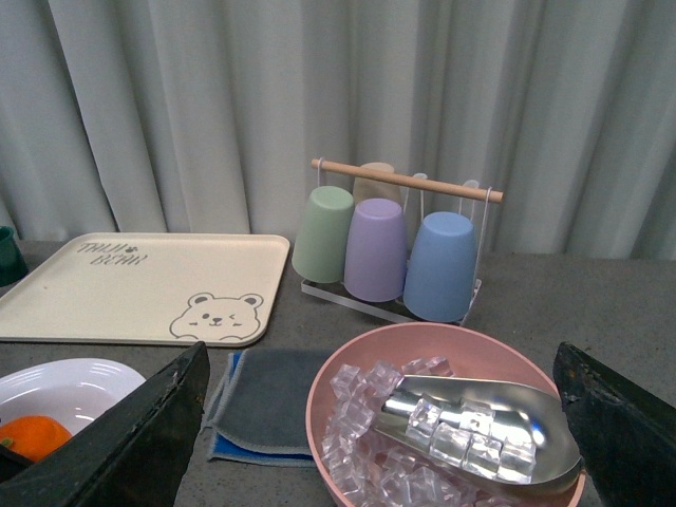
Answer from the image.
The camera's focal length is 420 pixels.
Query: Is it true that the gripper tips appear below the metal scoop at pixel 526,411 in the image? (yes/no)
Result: No
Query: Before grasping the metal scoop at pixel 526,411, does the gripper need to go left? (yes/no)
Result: No
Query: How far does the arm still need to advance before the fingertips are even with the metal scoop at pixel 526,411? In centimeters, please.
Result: Around 13.5 centimeters
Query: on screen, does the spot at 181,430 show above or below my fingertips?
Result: Below
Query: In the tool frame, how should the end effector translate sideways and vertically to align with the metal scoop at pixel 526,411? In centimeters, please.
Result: 13.0 centimeters to the right, 18.2 centimeters down
